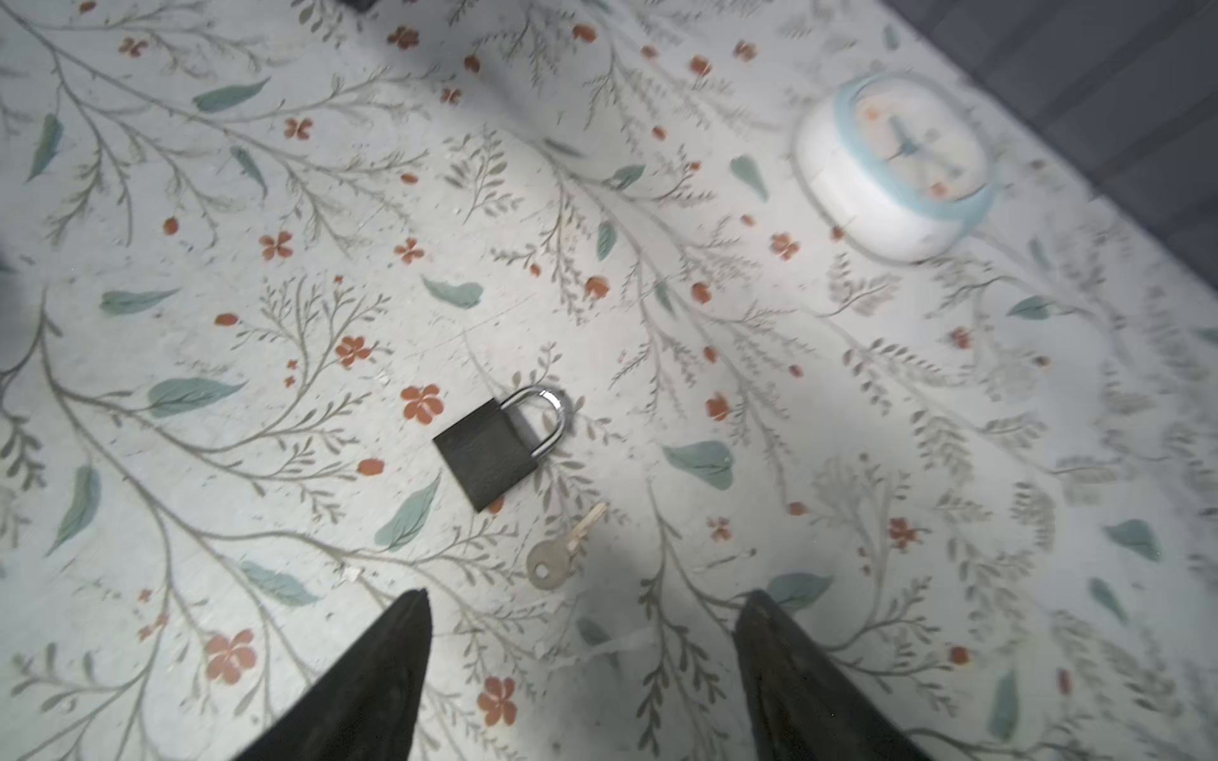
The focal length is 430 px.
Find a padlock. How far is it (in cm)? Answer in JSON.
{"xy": [484, 450], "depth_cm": 16.1}
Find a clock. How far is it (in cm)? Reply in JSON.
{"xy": [894, 165], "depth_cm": 22.4}
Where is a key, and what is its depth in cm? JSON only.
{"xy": [547, 561], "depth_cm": 16.4}
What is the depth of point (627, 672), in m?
0.157
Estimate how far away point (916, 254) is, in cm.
22.6
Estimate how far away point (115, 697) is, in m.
0.131
